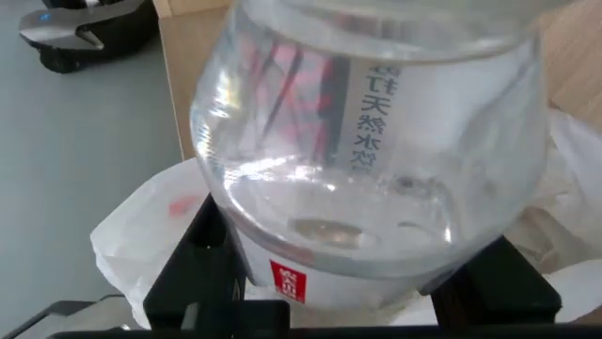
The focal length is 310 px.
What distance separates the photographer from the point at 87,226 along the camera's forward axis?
0.911 m

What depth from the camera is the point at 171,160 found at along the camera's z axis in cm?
104.2

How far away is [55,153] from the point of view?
41.48 inches

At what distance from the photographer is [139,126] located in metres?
1.125

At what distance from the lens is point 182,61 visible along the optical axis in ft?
1.367

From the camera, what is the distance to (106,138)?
3.578 feet

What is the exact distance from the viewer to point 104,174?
1.008 metres

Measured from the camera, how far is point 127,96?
1.213 m
